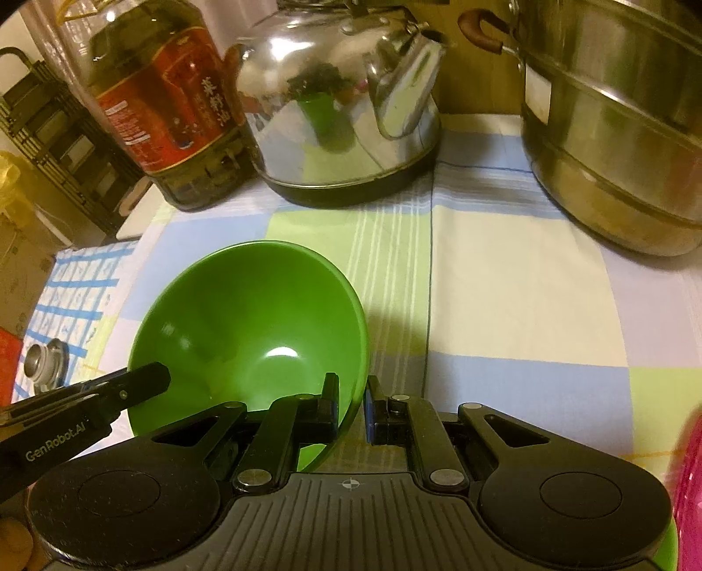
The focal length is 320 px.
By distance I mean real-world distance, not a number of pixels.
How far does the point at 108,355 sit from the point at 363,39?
42.1 cm

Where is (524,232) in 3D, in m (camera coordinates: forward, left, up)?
(0.273, -0.165, 0.067)

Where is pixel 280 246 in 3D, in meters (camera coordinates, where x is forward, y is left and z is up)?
(0.172, 0.036, 0.030)

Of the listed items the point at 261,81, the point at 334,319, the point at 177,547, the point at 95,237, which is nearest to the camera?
the point at 177,547

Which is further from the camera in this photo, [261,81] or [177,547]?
[261,81]

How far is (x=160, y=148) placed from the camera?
0.305m

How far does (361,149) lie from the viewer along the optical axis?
28.4cm

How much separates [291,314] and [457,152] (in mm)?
290

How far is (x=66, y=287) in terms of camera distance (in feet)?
3.054

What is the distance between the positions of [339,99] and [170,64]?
192 mm

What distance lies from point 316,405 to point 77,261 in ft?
4.670

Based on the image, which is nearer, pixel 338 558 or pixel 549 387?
pixel 338 558

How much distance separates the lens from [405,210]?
0.319 m

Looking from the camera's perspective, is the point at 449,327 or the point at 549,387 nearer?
the point at 549,387

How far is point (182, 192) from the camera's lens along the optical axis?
0.369 meters

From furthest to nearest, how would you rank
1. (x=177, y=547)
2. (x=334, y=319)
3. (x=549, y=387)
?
(x=549, y=387)
(x=334, y=319)
(x=177, y=547)

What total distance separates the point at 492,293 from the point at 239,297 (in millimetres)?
194

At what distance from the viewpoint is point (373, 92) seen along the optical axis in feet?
0.763

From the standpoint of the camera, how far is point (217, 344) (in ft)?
0.658

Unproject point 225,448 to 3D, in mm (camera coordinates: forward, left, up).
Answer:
(71, 30, -36)

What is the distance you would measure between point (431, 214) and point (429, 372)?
6.24 inches

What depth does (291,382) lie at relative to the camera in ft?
0.650

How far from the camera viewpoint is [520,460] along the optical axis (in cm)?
5.8
